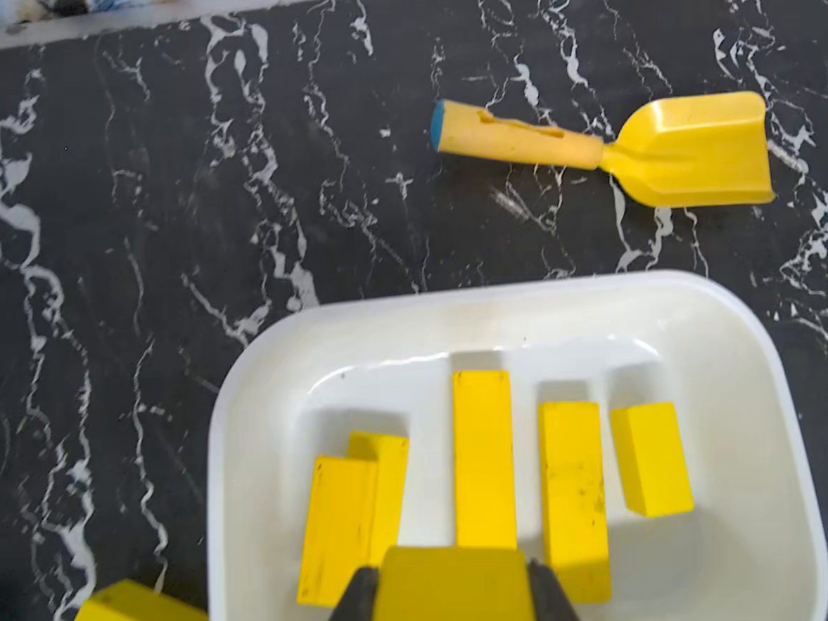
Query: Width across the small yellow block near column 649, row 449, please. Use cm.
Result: 3.0 centimeters
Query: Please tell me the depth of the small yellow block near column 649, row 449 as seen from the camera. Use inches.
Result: 9.1 inches
